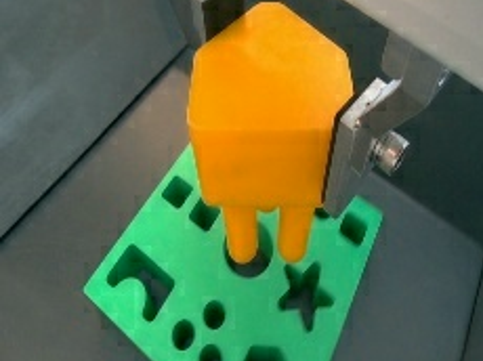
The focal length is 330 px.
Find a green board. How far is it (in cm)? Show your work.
Position in the image: (227, 336)
Opposite edges: (105, 256), (336, 341)
Apparent span = sqrt((336 - 105)**2 + (341 - 256)**2) = 246 px
Physical span ~ 23.9 cm
Distance = focal length * physical span / apparent span = 330 * 23.9 / 246 = 32.1 cm
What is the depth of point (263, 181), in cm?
13.7
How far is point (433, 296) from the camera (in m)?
0.384
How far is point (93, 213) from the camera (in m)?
0.410
